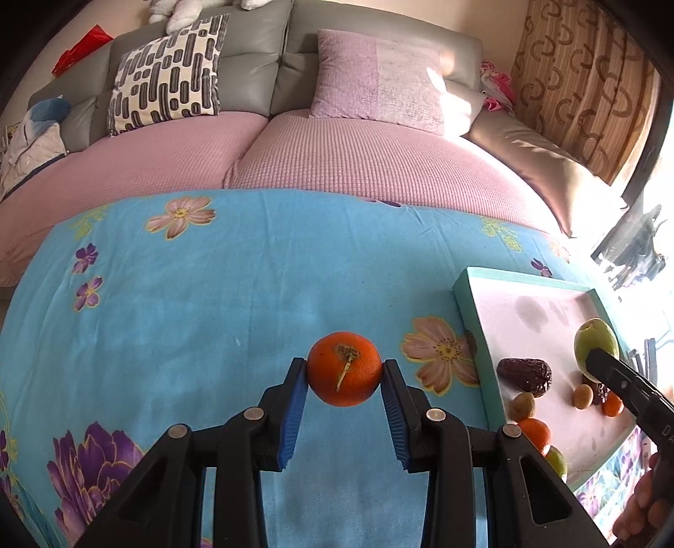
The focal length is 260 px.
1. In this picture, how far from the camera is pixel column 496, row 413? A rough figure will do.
Estimated at 16 centimetres.
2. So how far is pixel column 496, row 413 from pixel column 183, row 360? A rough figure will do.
~24 centimetres
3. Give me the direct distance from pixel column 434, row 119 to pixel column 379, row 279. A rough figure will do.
Straight line: 61 centimetres.
